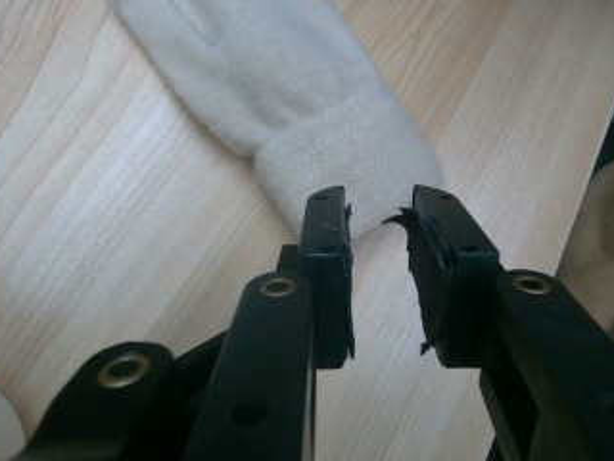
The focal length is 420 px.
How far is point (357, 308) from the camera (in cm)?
18.1
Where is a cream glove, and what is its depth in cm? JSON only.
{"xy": [267, 68], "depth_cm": 17.5}
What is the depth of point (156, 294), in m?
0.165
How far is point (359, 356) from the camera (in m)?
0.176
